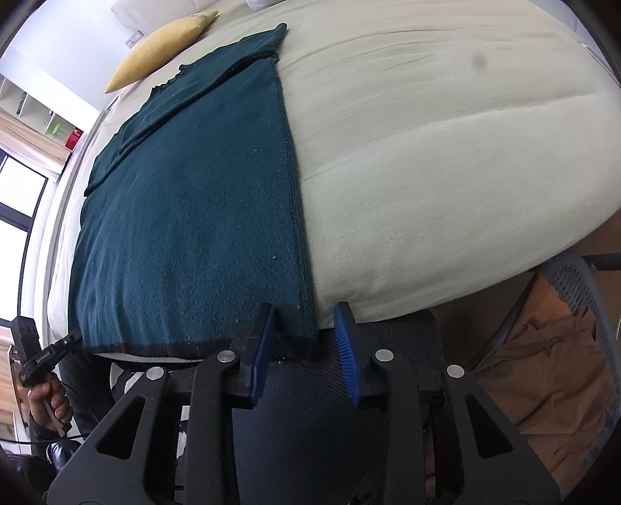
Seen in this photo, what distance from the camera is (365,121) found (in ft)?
0.560

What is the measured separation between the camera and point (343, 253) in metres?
0.144

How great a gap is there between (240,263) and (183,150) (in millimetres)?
197

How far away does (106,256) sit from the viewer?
0.281 m

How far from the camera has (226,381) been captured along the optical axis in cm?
6.6

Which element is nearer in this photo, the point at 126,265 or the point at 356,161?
the point at 356,161

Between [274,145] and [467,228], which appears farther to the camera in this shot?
[274,145]

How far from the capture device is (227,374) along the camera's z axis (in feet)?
0.225

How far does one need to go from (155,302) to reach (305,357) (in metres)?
0.156

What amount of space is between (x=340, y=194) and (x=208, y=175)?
0.473 ft

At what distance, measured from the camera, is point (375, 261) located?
13.4cm

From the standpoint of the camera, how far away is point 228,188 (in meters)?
0.205

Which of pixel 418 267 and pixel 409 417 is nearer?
pixel 409 417

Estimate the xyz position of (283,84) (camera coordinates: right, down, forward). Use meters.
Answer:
(-0.019, -0.192, 0.233)

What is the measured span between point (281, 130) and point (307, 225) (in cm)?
10.7

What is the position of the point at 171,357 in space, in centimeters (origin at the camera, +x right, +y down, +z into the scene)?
(-11.5, 10.0, 17.3)

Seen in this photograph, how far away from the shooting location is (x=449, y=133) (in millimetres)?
138
